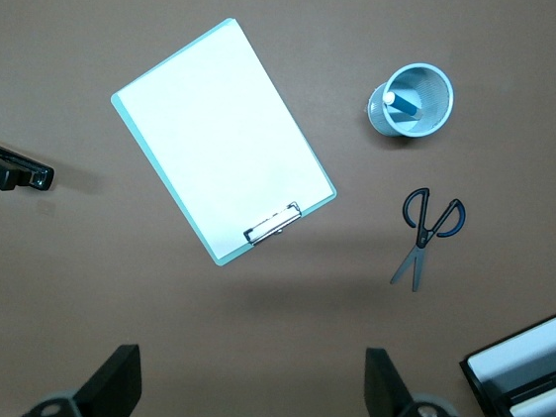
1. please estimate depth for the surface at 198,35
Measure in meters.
0.572 m
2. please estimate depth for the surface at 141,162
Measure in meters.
0.597 m
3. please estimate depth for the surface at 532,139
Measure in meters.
0.571 m
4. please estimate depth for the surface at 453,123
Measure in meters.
0.573 m
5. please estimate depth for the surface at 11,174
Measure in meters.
0.520 m
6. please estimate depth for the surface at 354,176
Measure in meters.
0.587 m
